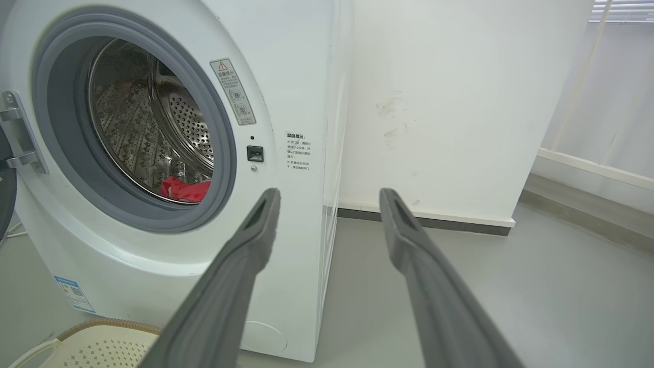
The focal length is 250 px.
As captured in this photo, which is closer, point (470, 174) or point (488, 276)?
point (488, 276)

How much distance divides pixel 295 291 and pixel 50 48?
51.1cm

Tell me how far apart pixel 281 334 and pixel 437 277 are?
52.2cm

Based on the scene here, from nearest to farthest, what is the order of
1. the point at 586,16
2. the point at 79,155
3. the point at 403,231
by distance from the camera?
the point at 403,231
the point at 79,155
the point at 586,16

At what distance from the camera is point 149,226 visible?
441 mm

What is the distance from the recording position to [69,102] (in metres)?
0.407

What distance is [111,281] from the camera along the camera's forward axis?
502 mm

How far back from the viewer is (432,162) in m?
0.911

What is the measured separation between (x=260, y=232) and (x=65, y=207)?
0.602 metres

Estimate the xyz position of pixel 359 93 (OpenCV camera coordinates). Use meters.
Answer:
(0.119, -0.300, 0.858)

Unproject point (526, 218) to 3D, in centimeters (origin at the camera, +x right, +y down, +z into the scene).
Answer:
(91.5, 17.2, 111.4)

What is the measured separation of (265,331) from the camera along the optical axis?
0.500 meters

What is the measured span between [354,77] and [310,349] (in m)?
0.762

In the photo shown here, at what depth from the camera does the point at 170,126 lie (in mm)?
763

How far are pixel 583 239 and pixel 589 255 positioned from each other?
115mm

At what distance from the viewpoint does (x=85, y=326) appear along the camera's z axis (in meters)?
0.437

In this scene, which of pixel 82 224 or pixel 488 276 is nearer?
pixel 82 224

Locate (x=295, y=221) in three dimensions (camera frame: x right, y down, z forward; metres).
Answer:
(-0.044, 0.059, 0.366)

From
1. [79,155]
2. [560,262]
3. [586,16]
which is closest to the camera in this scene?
[79,155]

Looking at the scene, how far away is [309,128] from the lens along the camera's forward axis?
1.000ft

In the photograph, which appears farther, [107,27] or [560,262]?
[560,262]

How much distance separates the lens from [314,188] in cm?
33.9

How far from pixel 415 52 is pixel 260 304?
808mm
